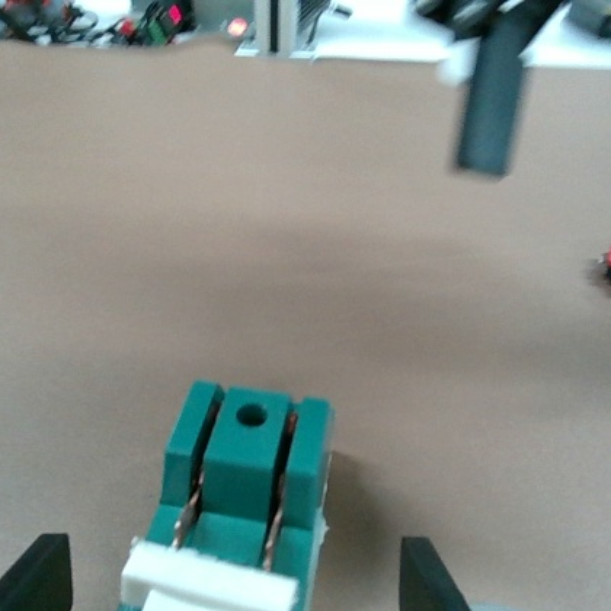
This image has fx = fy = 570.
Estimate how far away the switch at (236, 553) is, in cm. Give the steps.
Actual span ≈ 4.5 cm
Edges: (140, 538), (316, 566)
Apparent span = √((316 − 140)² + (566 − 538)²) = 178 px
Distance = focal length × actual span / apparent span = 570 × 4.5 / 178 = 14.4 cm
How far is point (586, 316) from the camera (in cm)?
26.6
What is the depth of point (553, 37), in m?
0.658
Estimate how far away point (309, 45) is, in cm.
60.3
